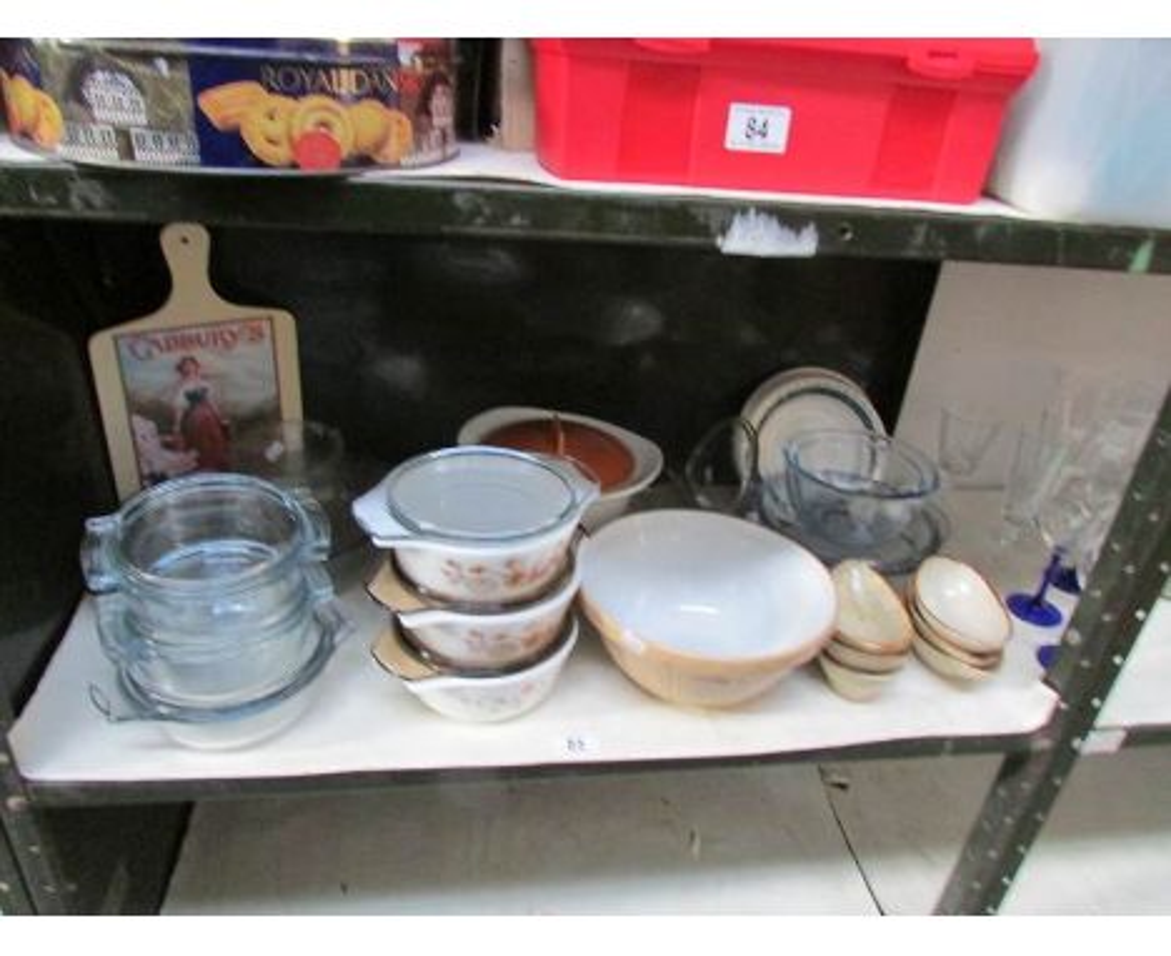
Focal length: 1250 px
How much is the distance from the white interior mixing bowl @ (x=704, y=604) to the clear glass bowl @ (x=208, y=586), in inches?
18.9 in.
So how far away from us is the clear glass bowl @ (x=208, y=586) in this picture, in inches?
41.4 in.
Which is nearer in depth, the glass casserole lid @ (x=481, y=494) or the red plastic storage box?
The red plastic storage box.
Say the depth of the white interior mixing bowl @ (x=704, y=604). Report lengths in inches.
49.4 in.
